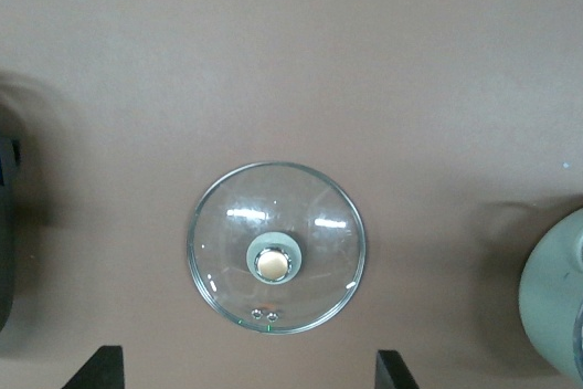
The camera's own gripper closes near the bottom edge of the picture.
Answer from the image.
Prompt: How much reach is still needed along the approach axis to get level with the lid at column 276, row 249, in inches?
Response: 14.2

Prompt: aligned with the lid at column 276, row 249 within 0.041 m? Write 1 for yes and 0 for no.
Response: 1

